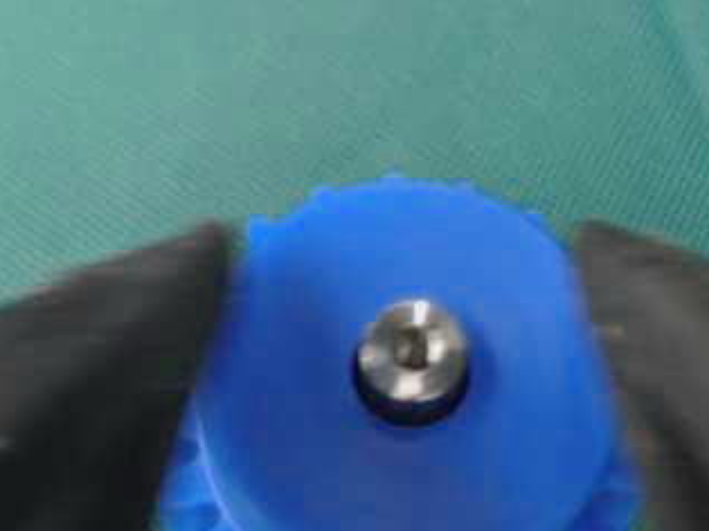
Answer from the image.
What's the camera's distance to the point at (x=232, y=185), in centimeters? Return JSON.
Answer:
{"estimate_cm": 22.9}
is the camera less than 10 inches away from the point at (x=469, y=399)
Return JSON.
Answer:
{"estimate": true}
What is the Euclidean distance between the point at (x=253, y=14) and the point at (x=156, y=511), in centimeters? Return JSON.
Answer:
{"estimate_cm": 12.8}
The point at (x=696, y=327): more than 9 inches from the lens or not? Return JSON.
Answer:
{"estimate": false}
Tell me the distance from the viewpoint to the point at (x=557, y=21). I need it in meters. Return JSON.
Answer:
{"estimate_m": 0.244}
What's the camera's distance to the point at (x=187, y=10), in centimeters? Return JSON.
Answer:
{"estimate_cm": 24.3}
